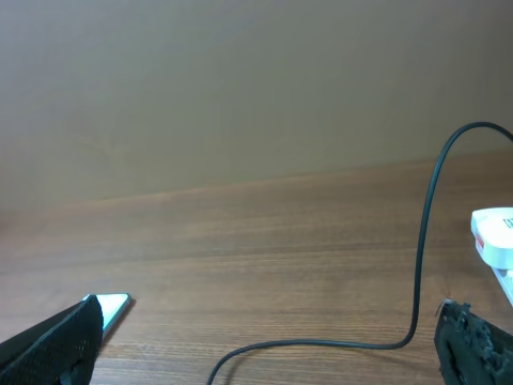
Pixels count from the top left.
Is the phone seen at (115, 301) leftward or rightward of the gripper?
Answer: Left
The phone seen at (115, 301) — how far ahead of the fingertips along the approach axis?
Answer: 0.237 metres
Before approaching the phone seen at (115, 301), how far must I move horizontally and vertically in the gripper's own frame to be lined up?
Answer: 0.180 metres left, 0.210 metres down
